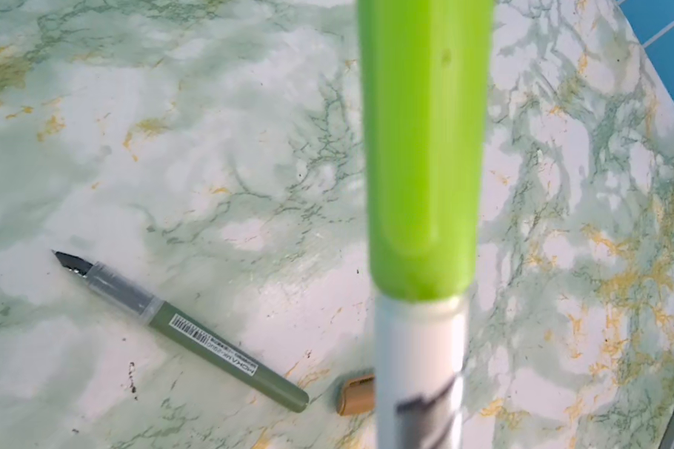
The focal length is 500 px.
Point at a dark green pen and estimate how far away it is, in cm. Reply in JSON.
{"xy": [107, 283], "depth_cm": 20.8}
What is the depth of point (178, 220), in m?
0.235
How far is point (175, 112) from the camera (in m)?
0.247
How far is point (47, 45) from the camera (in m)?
0.223
